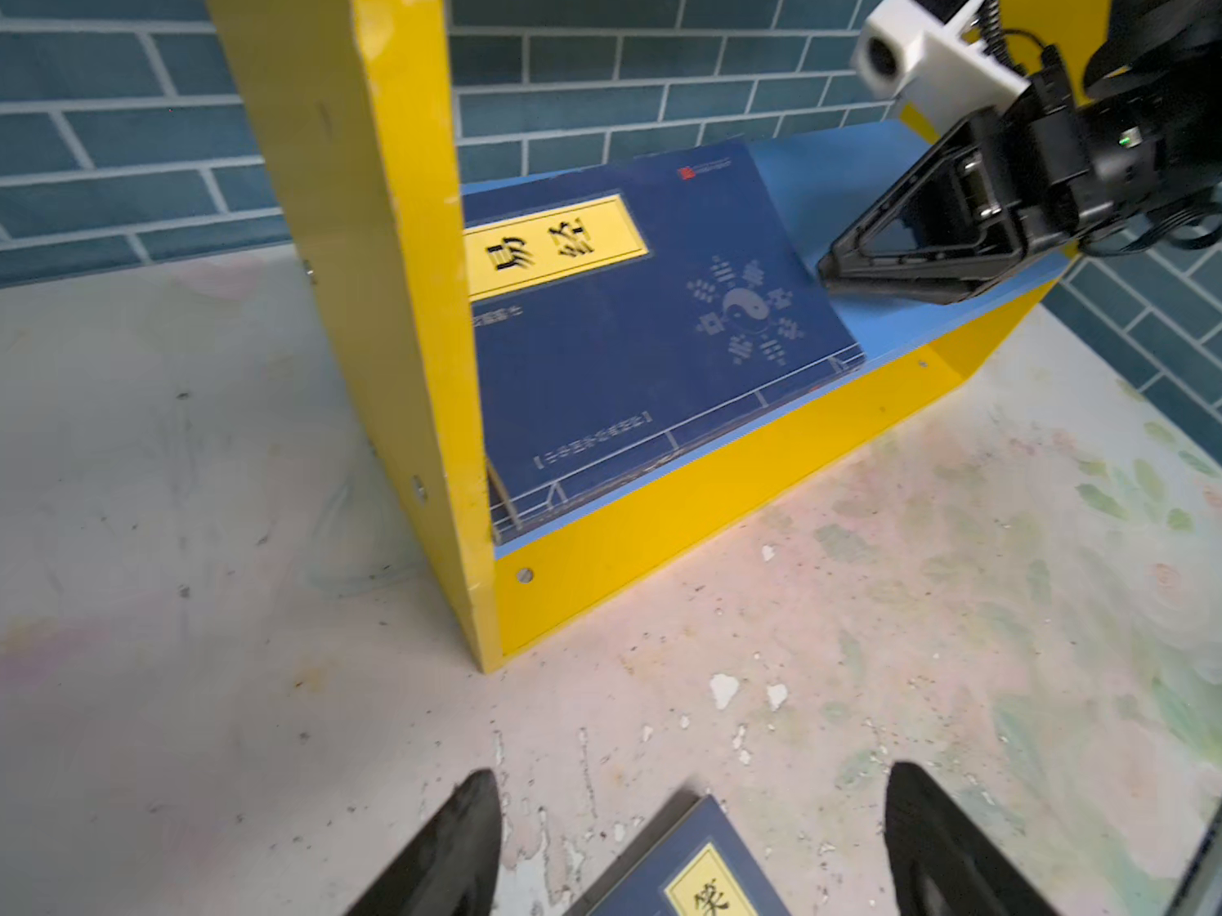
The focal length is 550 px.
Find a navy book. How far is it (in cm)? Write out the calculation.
Position in the image: (655, 321)
Endpoints: (546, 178), (683, 453)
Span in the image = √((683 - 546)² + (453 - 178)²) = 307 px
True span ≈ 14.0 cm
Distance = focal length × true span / span in the image = 550 × 14.0 / 307 = 25.1 cm
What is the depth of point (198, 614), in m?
0.301
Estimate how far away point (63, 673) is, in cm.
27.4
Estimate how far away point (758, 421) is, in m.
0.266
